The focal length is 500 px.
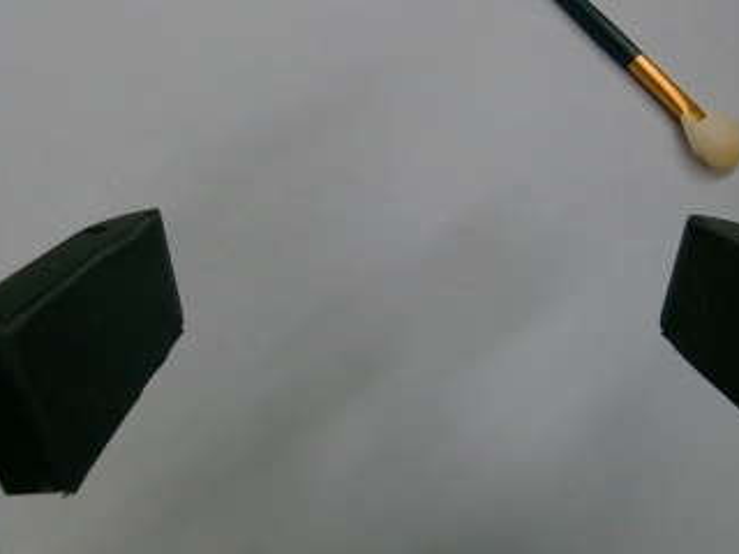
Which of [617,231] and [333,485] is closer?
[333,485]

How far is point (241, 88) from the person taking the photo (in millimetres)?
193

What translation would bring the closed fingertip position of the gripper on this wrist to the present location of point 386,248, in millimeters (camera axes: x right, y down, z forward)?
(-4, -5, 64)

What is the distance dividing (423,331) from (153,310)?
95 mm

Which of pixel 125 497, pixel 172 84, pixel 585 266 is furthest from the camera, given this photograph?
pixel 172 84

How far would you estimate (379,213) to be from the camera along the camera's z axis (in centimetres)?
17.6

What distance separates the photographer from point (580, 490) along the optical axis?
0.145 meters

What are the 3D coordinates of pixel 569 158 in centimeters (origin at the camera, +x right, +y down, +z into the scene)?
(7.6, -4.5, 18.6)

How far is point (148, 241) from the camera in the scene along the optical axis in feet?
0.271

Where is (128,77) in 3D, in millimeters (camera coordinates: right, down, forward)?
(-91, -76, 194)

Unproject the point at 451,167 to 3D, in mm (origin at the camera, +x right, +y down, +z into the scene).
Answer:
(30, -40, 183)

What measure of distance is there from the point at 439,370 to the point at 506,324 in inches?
1.08

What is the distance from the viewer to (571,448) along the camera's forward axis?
149 millimetres

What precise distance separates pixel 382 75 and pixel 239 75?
0.055 meters

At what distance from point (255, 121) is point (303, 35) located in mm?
45

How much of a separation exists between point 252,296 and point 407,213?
60mm

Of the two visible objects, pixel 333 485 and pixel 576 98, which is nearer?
pixel 333 485

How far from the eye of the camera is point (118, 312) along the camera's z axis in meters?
0.075

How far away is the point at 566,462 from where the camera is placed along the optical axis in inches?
5.83

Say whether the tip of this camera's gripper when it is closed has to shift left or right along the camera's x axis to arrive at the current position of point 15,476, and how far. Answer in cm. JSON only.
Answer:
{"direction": "left", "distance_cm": 5.3}

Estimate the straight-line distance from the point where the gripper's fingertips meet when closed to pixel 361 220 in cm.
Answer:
7.0

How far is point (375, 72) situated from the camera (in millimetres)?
197

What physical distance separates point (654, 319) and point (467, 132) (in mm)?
94

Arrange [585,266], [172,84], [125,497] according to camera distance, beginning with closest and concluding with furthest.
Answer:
[125,497], [585,266], [172,84]

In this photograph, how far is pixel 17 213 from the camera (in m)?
0.173

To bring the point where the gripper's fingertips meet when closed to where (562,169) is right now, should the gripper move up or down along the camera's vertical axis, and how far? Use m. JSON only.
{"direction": "up", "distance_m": 0.036}
